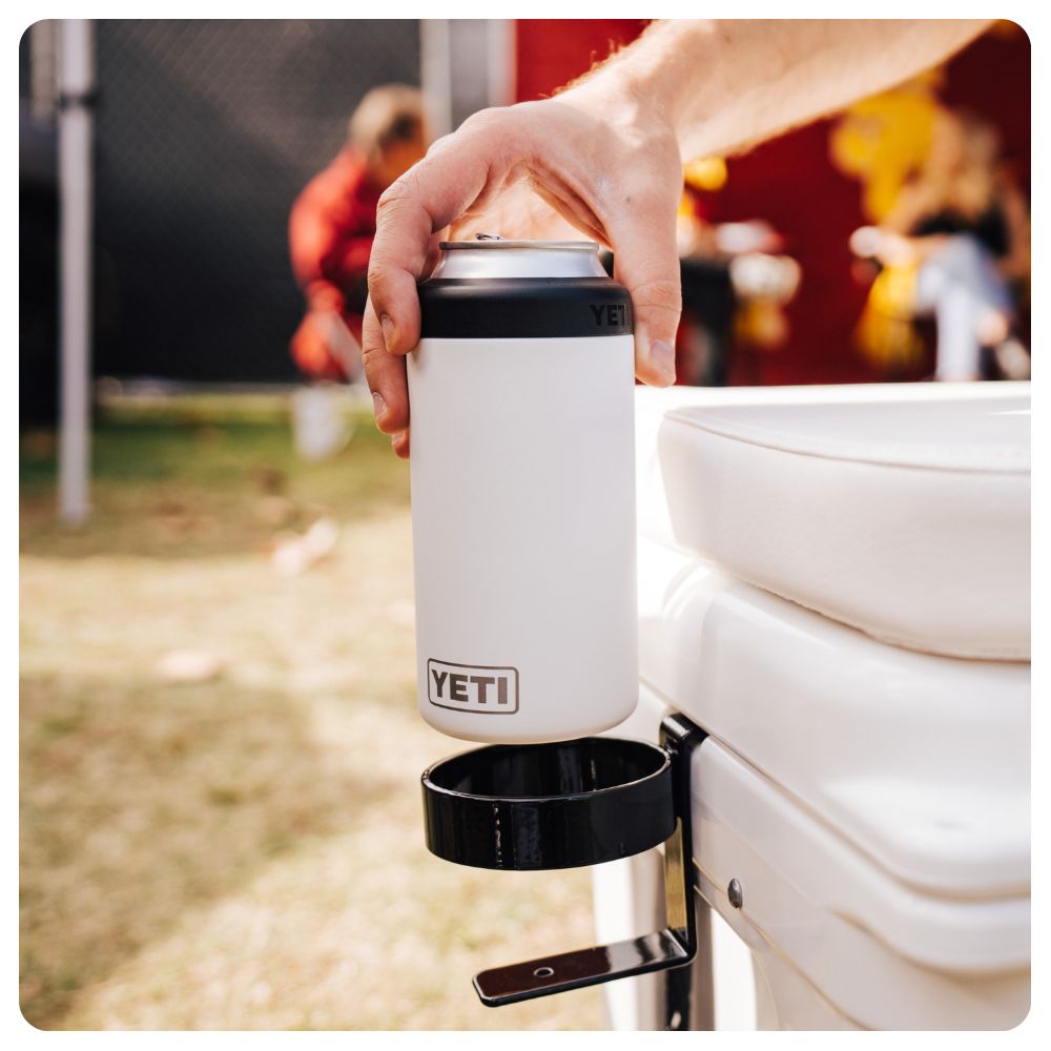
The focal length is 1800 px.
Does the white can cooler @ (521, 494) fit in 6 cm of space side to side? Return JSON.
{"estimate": false}

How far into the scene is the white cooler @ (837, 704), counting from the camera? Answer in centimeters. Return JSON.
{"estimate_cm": 60.3}

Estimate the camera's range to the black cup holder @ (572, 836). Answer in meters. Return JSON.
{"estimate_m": 0.659}

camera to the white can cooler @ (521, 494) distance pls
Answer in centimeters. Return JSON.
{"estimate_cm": 63.3}

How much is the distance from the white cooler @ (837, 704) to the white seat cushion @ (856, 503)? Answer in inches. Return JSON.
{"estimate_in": 2.7}

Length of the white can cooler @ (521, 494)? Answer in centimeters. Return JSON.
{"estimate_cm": 17.9}

